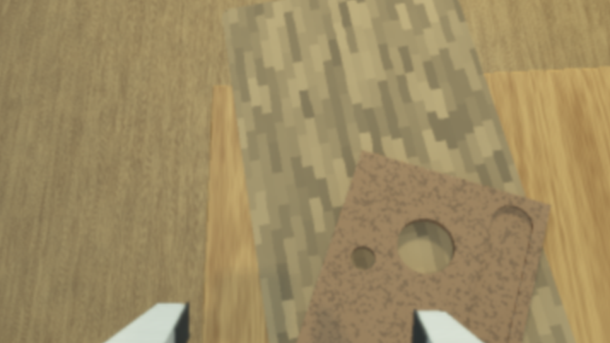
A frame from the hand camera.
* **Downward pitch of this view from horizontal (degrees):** 67 deg
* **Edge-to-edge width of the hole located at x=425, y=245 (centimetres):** 4.8 cm
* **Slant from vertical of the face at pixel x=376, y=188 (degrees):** 90 deg
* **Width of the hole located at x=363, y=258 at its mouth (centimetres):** 2.1 cm
